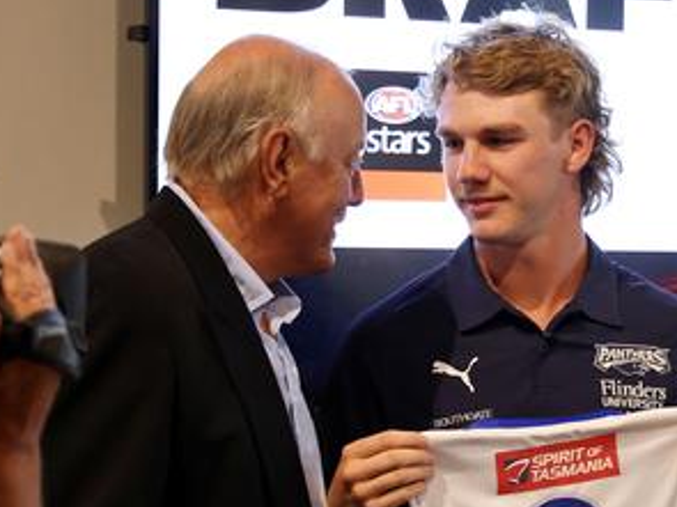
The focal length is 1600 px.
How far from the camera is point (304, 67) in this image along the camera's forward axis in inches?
84.0

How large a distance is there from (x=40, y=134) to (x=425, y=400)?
1001 millimetres

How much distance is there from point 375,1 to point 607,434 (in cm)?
103

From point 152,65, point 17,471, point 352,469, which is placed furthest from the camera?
point 152,65

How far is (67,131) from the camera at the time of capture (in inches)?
119

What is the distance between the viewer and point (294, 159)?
2.11 meters

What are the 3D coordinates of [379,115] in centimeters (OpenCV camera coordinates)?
(8, -26, 298)

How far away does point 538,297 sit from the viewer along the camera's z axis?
98.4 inches

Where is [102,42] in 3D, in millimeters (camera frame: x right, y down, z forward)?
(-446, -398, 3058)

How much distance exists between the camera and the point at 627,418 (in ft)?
7.63

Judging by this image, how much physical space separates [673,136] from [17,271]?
2115 millimetres

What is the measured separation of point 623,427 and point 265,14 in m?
1.05

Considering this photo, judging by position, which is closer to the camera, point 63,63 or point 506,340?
point 506,340

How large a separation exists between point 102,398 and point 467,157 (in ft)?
2.74

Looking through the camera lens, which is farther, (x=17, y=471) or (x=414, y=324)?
(x=414, y=324)

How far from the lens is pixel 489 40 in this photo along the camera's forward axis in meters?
2.56

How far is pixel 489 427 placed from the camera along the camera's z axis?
2.34 meters

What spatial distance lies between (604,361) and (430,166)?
2.29 feet

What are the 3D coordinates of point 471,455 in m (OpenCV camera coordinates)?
(0.19, 0.30, 2.33)

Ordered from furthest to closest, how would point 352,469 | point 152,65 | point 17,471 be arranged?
point 152,65
point 352,469
point 17,471

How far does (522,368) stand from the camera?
2432mm

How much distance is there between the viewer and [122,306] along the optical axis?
193cm

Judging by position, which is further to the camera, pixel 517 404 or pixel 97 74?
pixel 97 74
